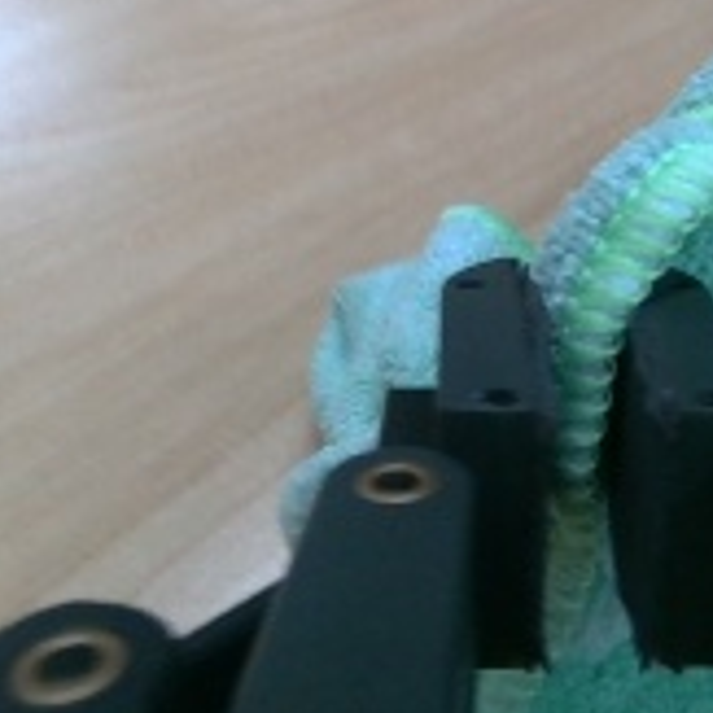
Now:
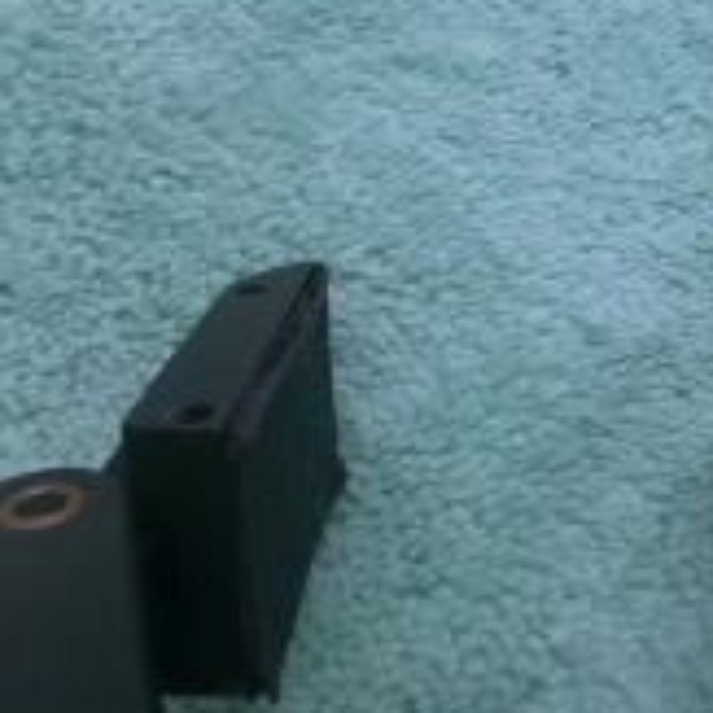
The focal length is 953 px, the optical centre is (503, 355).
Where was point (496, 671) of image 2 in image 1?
out of view
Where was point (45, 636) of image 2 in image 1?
on the gripper
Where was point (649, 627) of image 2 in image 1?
out of view
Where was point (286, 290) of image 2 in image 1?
on the gripper
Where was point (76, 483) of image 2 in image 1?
on the gripper
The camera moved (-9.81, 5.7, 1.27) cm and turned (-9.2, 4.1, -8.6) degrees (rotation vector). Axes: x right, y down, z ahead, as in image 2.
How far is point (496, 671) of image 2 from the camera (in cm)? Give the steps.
Match in image 1: out of view, so can't triangulate
Depth ≈ 9.1 cm
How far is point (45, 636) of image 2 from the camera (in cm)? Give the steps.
Match in image 1: it moves with the camera, so can't triangulate
Depth ≈ 5.7 cm
